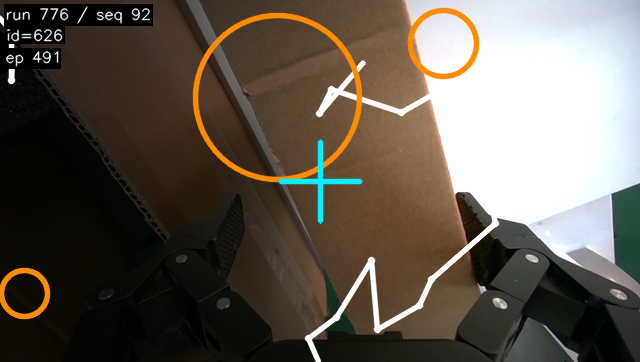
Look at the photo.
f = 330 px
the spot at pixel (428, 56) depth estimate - 315 millimeters
